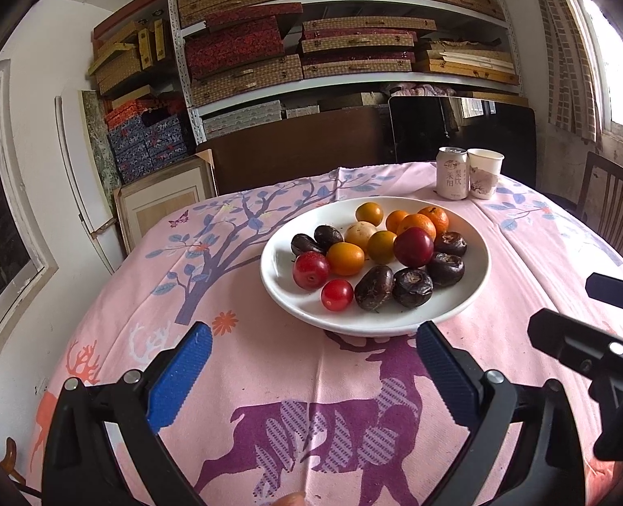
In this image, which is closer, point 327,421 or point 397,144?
point 327,421

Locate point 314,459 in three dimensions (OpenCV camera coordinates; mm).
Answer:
(2, 137, 125)

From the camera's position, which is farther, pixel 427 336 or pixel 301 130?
pixel 301 130

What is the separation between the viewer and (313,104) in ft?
3.827

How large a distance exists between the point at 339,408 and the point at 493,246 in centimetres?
27.6

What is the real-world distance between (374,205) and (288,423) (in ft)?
0.925

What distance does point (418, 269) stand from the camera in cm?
22.6

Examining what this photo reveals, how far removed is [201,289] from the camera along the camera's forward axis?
30.4 centimetres

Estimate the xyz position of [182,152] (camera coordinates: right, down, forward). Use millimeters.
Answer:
(-687, -536, 1135)

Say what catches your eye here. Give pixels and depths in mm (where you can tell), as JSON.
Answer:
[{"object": "wooden chair", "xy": [613, 209]}, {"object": "dark red plum", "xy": [414, 247], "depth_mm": 223}, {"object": "white plate", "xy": [378, 327]}, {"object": "paper cup", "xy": [484, 174], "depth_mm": 351}, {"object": "red cherry tomato", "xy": [336, 295], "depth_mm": 216}, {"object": "drink can", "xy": [452, 173], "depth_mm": 372}]

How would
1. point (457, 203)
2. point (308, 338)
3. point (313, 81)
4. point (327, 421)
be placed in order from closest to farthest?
point (327, 421)
point (308, 338)
point (457, 203)
point (313, 81)

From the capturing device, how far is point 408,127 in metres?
0.966

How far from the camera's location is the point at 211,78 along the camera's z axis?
888mm

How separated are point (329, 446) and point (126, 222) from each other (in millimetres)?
1454

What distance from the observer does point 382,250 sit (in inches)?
10.12

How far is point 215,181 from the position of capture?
42.80 inches

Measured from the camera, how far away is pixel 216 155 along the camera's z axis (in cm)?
108.8
